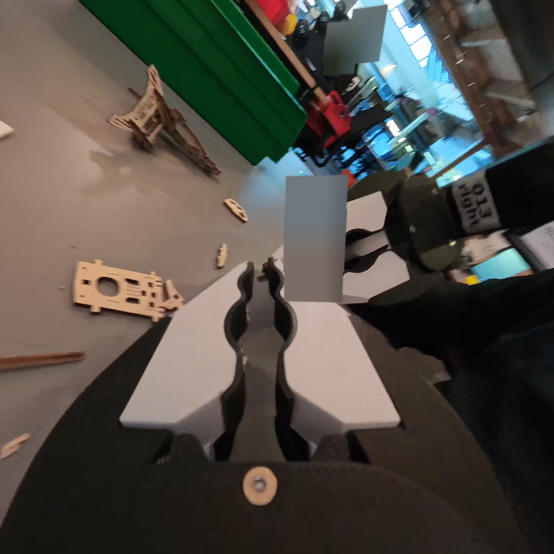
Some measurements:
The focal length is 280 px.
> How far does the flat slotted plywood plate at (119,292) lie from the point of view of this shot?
16 cm, roughly.
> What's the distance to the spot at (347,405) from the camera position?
That's 7 cm.
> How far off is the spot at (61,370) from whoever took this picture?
Approximately 12 cm.
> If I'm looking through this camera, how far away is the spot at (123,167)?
It's about 22 cm away.
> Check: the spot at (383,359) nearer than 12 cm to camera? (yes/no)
Yes
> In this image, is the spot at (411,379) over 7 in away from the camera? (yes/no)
No
